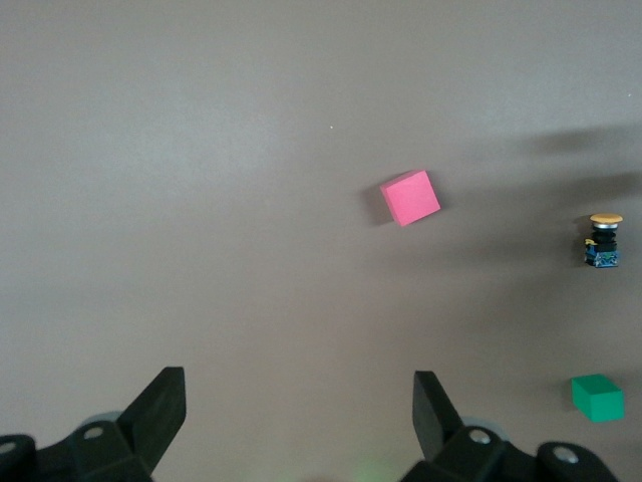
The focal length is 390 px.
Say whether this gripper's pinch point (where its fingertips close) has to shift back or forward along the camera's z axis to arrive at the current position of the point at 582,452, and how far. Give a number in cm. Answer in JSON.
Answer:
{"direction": "back", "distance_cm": 6.9}

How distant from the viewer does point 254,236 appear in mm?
612

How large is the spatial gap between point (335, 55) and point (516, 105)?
0.273 meters

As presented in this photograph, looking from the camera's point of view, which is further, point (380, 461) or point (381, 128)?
point (380, 461)

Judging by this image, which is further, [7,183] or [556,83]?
[7,183]

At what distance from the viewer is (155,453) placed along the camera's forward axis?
0.404 ft

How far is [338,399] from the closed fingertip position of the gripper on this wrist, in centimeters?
54.3

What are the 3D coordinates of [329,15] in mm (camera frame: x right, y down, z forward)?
(8, -324, 545)

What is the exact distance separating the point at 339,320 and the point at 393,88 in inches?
14.43

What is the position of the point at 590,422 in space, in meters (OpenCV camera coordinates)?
(0.460, 0.306, 0.666)

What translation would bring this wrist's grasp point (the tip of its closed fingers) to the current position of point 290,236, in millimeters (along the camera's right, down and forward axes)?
(-42, -76, 446)

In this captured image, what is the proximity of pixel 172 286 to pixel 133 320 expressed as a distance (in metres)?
0.092

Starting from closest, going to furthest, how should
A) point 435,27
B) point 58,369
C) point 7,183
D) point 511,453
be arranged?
point 511,453, point 435,27, point 7,183, point 58,369

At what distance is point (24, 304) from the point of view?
64.2 centimetres

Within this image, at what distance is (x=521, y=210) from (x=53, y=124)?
0.724m

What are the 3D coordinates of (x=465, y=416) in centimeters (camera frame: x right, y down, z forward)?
(24.5, 29.6, 66.9)

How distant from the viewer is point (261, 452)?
0.691m

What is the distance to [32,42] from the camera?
22.04 inches

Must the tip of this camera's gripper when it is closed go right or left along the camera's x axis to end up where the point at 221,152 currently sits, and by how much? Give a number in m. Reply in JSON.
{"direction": "left", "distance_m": 0.145}

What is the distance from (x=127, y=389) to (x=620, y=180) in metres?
0.868

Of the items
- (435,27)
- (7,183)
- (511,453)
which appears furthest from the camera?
(7,183)

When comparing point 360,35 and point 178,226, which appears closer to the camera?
point 360,35

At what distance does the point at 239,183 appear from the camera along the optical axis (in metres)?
0.595

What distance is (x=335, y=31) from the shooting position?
21.61 inches

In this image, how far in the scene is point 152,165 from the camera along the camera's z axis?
23.32 inches

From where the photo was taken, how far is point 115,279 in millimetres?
631

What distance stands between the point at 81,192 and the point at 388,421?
630 mm
